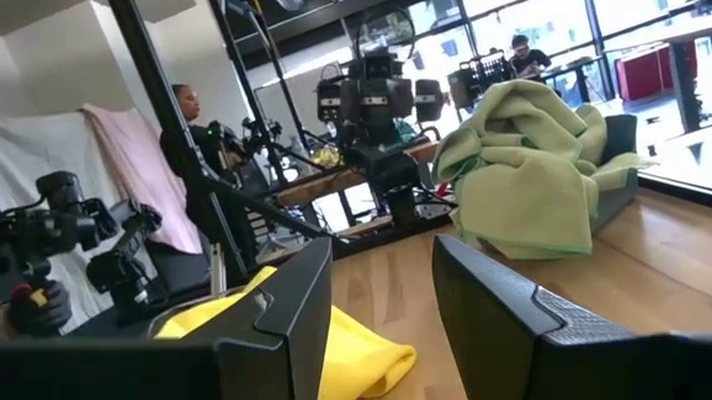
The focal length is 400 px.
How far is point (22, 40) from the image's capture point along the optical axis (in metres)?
3.51

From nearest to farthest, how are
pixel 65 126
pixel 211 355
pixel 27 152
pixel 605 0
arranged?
pixel 211 355, pixel 27 152, pixel 65 126, pixel 605 0

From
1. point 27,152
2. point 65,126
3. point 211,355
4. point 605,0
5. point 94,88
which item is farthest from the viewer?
point 605,0

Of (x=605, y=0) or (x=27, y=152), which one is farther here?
(x=605, y=0)

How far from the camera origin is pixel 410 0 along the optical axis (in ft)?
15.45

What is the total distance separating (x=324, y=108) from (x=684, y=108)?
4.05 meters

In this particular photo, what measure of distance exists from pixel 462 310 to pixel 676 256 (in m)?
0.47

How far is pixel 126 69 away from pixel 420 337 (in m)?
4.19

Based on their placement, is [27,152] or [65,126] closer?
[27,152]

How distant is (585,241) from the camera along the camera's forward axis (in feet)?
1.43

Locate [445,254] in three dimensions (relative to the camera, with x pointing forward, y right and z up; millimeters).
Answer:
(96, 21, -13)

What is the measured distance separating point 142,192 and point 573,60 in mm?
4701

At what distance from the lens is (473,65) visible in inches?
181.48

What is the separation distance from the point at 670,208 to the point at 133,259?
999 millimetres

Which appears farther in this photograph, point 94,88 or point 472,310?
point 94,88

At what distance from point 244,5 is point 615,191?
2817mm

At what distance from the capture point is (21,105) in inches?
134.87

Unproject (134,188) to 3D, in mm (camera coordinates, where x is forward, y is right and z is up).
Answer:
(3449, -1918, 97)

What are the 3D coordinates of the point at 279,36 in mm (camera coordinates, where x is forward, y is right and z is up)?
(4754, -926, 1972)

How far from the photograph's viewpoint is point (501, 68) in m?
4.58

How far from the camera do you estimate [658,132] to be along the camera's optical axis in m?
3.65

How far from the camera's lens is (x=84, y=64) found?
3.59 m

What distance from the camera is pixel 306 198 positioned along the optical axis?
2.04 m
